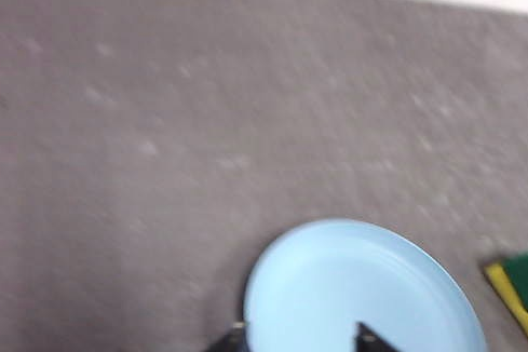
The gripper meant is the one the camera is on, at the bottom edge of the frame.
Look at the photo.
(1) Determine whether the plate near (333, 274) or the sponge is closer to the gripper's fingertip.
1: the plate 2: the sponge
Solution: 1
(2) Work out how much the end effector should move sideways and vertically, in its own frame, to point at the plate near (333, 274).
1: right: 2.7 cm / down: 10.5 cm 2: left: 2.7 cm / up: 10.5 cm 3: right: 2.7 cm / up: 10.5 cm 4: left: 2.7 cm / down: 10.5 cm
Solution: 1
